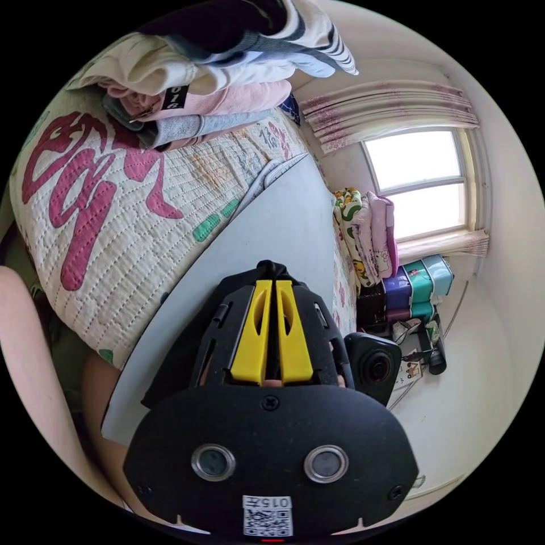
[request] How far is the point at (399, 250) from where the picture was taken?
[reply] ~195.2 centimetres
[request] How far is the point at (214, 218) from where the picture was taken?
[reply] ~22.5 centimetres
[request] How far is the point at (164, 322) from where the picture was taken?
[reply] ~12.9 centimetres
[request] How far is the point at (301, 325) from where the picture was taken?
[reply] ~8.1 centimetres
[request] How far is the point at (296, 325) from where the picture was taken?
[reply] ~8.1 centimetres
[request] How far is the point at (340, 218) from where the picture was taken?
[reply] ~137.7 centimetres
